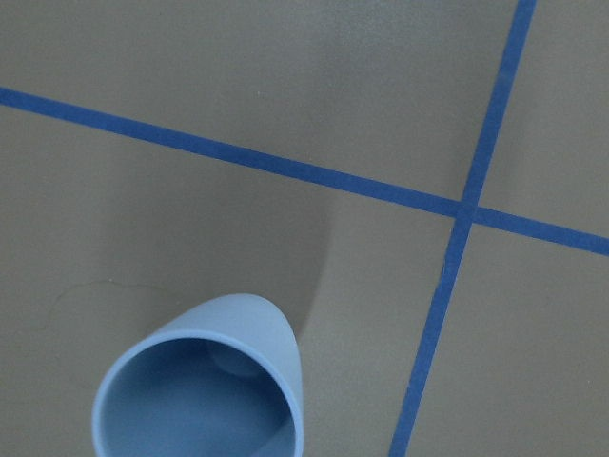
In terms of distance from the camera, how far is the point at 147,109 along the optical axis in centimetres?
26.0

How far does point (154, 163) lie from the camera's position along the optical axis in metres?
0.26

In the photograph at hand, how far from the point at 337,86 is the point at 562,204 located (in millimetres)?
149

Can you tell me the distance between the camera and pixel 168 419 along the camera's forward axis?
0.21 metres

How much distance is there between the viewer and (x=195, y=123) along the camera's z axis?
26.0 cm

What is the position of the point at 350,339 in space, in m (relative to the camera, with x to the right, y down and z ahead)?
(0.028, 0.069, 0.270)

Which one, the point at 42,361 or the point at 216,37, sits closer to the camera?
the point at 216,37

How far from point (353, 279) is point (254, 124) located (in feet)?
0.36

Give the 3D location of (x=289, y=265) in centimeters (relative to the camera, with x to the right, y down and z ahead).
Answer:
(-0.9, 2.3, 26.7)

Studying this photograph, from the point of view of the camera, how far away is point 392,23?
0.25 m

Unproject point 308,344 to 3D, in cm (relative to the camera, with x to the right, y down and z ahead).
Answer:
(0.2, 7.2, 27.1)

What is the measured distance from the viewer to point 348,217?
0.861ft

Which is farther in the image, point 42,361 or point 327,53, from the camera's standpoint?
point 42,361

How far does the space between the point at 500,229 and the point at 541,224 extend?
2.5 cm

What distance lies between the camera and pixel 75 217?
26.8cm

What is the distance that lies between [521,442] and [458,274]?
11.4cm

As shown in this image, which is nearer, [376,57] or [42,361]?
[376,57]

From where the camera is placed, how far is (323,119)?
0.26 m

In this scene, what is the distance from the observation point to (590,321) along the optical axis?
0.26m

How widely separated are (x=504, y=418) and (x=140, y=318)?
0.23 meters

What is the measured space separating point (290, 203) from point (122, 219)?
0.10 metres
